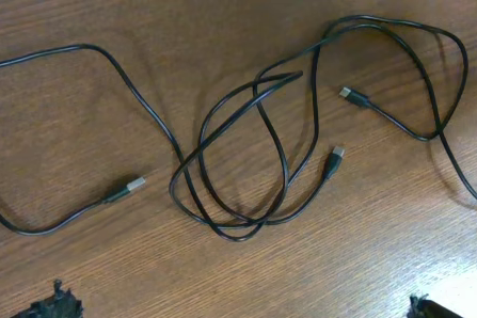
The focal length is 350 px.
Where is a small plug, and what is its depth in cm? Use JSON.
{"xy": [333, 161], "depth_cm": 27.8}
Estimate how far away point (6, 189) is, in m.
0.241
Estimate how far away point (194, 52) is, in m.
0.276
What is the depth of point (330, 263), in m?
0.272
